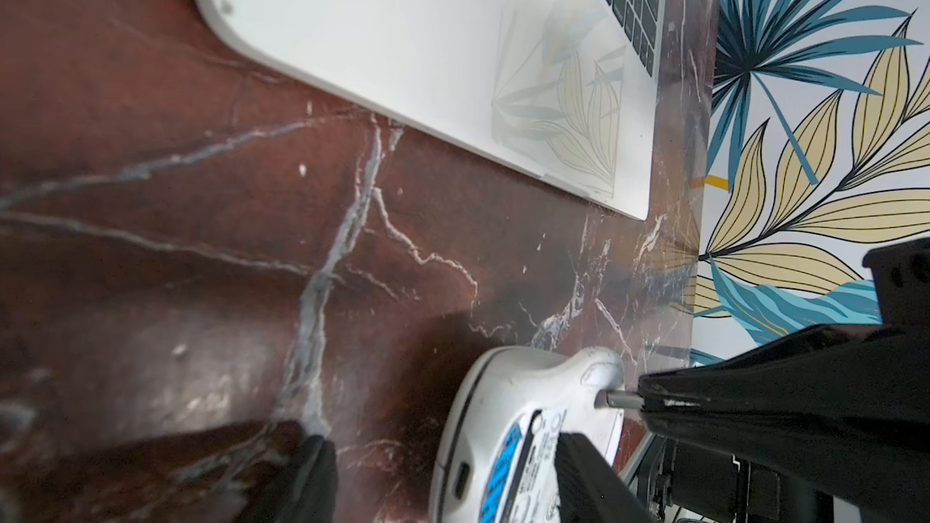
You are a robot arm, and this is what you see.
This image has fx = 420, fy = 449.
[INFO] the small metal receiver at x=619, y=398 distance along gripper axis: 47 millimetres
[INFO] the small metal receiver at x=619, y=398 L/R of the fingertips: right
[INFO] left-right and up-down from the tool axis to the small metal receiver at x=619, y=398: right 64 millimetres and down 39 millimetres
